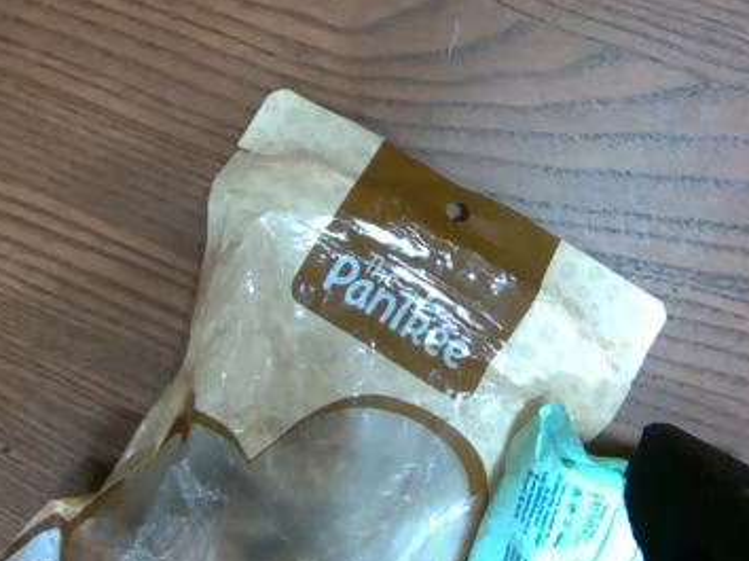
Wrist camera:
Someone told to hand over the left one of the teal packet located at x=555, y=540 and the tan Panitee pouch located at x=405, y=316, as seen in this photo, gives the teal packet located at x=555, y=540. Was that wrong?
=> yes
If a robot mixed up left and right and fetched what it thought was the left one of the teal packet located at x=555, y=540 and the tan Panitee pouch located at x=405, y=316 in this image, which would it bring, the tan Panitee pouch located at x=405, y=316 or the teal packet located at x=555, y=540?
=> the teal packet
